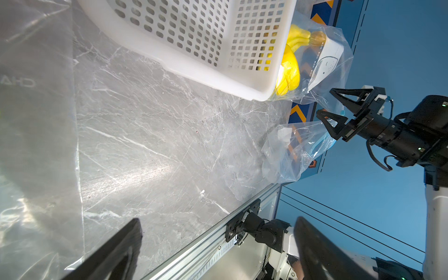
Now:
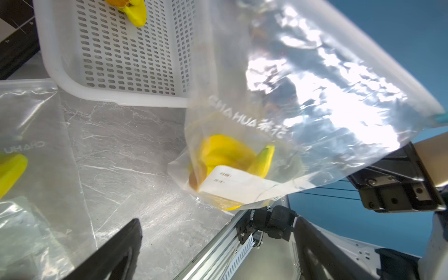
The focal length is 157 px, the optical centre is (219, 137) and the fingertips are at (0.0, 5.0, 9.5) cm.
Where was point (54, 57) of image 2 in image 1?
out of view
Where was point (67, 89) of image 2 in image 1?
[89, 9]
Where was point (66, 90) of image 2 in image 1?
[86, 11]
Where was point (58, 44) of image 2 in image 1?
out of view
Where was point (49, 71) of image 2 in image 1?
out of view
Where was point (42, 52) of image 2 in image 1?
out of view
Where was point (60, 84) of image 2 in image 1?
[83, 2]
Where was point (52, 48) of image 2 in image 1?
out of view
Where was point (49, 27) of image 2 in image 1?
out of view
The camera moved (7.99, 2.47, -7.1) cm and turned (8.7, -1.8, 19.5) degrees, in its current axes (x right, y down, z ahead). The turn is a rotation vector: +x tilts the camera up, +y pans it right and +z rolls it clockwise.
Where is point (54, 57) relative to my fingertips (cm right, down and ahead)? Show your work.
In image 1: out of view, so can't triangulate
Estimated depth ≈ 16.4 cm
Right of the camera ≈ -17.2 cm
Down from the camera ≈ -7.8 cm
From the fingertips = (right, down, depth) − fingertips = (-17.2, -7.8, 16.4) − (0.0, 5.0, 9.5) = (-17.2, -12.8, 6.9) cm
Between the fingers? no
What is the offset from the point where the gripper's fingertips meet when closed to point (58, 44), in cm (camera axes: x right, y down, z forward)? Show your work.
In image 1: out of view, so can't triangulate
Estimated depth ≈ 17.0 cm
Right of the camera ≈ -17.5 cm
Down from the camera ≈ -9.4 cm
From the fingertips = (right, down, depth) − fingertips = (-17.5, -9.4, 17.0) − (0.0, 5.0, 9.5) = (-17.5, -14.4, 7.5) cm
Between the fingers? no
